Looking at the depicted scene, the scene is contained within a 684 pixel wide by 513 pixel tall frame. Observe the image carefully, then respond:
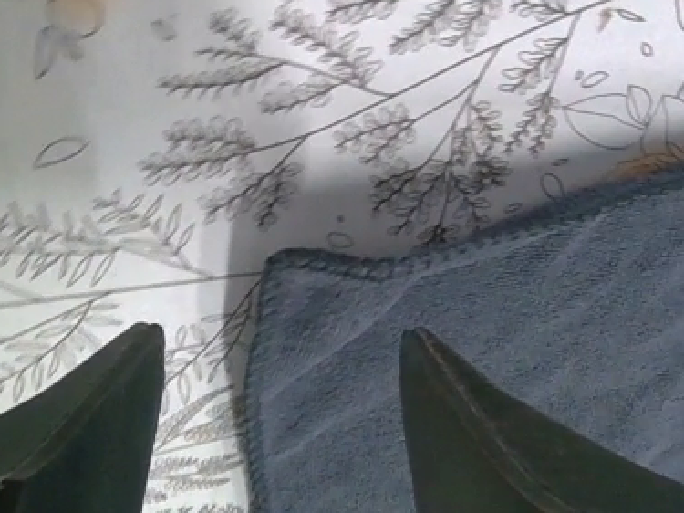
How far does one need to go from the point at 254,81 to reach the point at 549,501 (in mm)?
118

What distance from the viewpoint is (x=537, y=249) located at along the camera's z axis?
0.696 ft

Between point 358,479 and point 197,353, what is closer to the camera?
point 197,353

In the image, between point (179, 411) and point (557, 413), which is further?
point (557, 413)

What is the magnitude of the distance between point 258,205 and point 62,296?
5.0 centimetres

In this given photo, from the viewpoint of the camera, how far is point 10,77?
0.15 m

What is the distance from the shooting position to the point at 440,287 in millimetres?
211

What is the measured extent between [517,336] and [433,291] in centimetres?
3.4

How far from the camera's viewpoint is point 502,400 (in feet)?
0.34

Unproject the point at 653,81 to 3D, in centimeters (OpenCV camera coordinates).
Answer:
(7.6, -4.3, 19.6)

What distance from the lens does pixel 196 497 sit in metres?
0.23

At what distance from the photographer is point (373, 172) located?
18.6cm

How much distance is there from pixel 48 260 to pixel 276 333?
2.38 inches

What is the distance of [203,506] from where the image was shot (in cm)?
22.9

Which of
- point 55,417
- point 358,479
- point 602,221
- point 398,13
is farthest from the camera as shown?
point 358,479

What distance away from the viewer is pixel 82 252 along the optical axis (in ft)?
0.57

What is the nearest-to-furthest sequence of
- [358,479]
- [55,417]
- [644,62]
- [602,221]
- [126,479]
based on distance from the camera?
1. [55,417]
2. [126,479]
3. [644,62]
4. [602,221]
5. [358,479]

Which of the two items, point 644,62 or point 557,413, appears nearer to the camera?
point 644,62

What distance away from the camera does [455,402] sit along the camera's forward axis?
4.01 inches

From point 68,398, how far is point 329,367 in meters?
0.12

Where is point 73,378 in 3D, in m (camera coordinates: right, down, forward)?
(-0.038, 0.017, 0.110)

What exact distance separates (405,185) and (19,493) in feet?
0.44

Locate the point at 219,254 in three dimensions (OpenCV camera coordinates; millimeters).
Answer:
(-29, -1, 186)
